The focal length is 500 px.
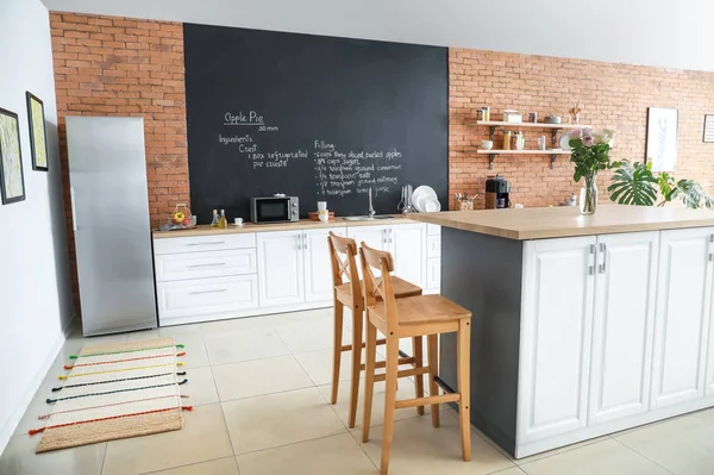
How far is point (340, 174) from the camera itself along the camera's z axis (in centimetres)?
550

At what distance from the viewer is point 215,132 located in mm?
4988

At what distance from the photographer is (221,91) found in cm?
496

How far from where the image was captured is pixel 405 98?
5691mm

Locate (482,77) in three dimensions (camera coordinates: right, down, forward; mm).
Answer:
(1501, -1906, 6004)

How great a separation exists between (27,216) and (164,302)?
143 centimetres

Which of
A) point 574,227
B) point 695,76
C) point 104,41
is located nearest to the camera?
point 574,227

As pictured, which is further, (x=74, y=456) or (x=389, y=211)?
(x=389, y=211)

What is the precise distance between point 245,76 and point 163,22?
2.86ft

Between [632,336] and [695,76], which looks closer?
[632,336]

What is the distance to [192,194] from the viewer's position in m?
4.98

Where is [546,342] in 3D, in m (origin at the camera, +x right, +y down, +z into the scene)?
(0.88, 0.48, 2.32)

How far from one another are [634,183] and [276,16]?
4.35m

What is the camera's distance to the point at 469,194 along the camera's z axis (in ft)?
20.1

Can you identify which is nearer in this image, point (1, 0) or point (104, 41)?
point (1, 0)

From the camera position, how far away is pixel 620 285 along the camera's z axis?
96.8 inches

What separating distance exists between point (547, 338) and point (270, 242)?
118 inches

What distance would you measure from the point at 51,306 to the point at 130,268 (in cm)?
66

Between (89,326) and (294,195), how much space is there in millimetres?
2281

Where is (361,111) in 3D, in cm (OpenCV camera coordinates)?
(5, -139, 553)

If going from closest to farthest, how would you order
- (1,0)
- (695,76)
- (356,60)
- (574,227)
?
(574,227)
(1,0)
(356,60)
(695,76)

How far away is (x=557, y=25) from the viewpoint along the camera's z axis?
17.7 ft

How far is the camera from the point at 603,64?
21.9 feet
